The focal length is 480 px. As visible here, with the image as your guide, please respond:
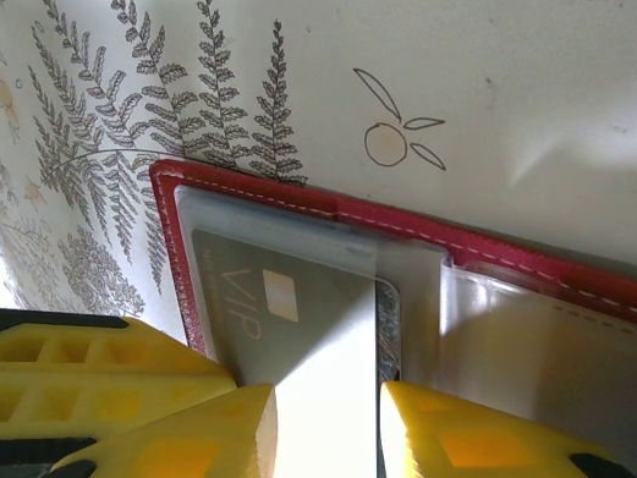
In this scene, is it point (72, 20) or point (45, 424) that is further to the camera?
point (72, 20)

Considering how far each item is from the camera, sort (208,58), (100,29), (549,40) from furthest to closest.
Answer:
(100,29) > (208,58) > (549,40)

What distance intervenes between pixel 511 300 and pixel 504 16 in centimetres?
4.2

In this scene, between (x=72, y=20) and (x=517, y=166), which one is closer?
(x=517, y=166)

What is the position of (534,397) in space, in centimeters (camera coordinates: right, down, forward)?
(3.6, 2.7, 8.0)

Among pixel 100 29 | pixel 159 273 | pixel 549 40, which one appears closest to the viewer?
pixel 549 40

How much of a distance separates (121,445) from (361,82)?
67 millimetres

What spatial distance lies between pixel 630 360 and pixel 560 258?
1.7 centimetres

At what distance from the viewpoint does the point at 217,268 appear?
0.380 ft

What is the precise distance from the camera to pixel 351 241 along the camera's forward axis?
8.8 centimetres

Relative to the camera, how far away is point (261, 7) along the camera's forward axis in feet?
0.289

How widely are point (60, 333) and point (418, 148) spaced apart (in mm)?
103

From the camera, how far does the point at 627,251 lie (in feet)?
0.210

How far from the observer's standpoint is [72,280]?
23.0 cm

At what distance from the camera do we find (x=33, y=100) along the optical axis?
17.5 cm

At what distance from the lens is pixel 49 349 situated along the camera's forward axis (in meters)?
0.119

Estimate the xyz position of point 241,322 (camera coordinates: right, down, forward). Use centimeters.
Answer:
(-1.9, 2.0, 11.7)

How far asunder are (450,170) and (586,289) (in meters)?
0.027

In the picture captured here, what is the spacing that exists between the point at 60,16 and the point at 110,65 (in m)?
0.026

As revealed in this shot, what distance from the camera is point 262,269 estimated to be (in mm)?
105

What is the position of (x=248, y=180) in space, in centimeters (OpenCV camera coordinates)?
(-1.6, -1.3, 10.8)

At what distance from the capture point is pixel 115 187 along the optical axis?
158 millimetres

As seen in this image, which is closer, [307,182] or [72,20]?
[307,182]
